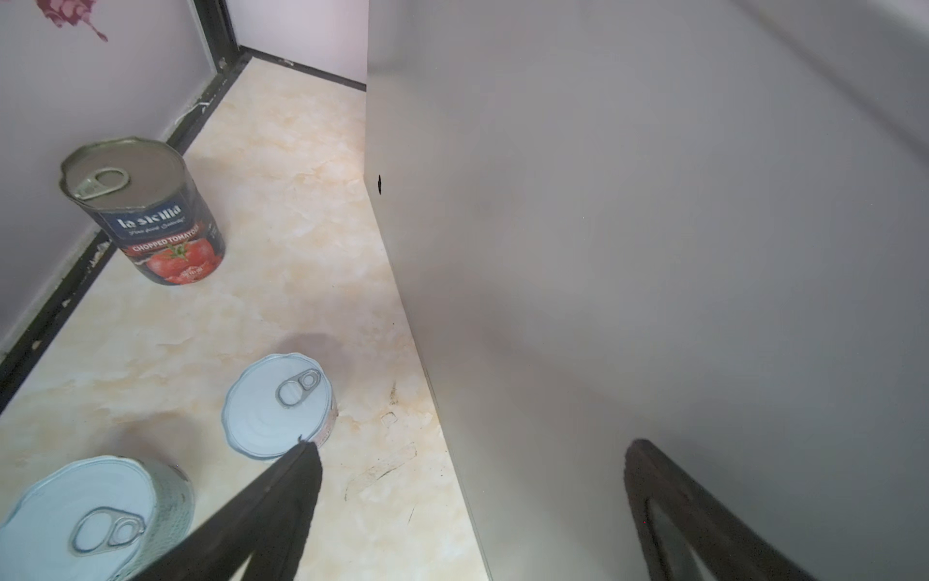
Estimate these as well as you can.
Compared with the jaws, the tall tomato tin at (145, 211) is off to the left.
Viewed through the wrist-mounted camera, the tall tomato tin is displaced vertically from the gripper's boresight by 2 centimetres up.
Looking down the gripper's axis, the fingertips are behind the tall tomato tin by 18 centimetres.
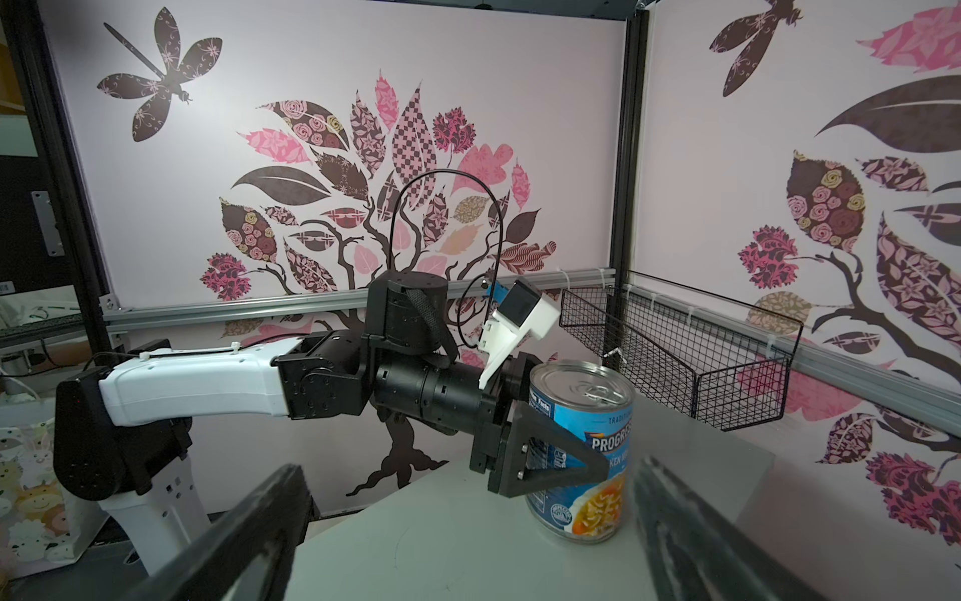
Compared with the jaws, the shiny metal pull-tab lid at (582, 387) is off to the right.
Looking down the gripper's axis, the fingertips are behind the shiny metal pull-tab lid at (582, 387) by 15 centimetres.
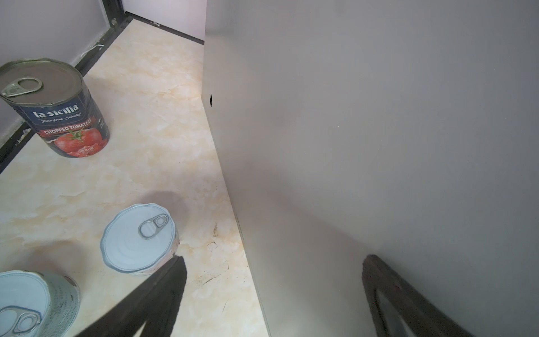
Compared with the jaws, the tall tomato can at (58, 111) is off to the left.
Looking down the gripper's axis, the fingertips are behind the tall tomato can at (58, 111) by 17 centimetres.
